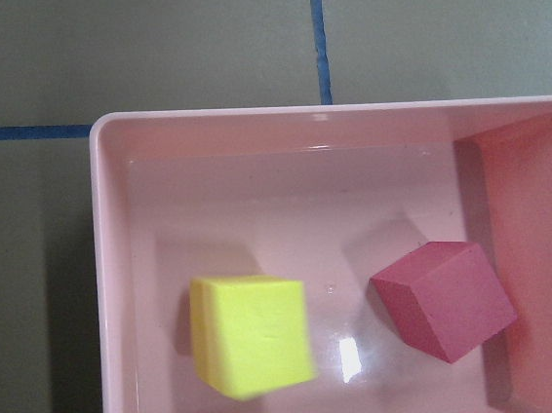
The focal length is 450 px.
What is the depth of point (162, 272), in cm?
34.2
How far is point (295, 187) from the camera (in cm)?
36.7
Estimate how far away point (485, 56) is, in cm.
41.3
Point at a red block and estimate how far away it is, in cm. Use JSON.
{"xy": [447, 301], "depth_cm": 31.1}
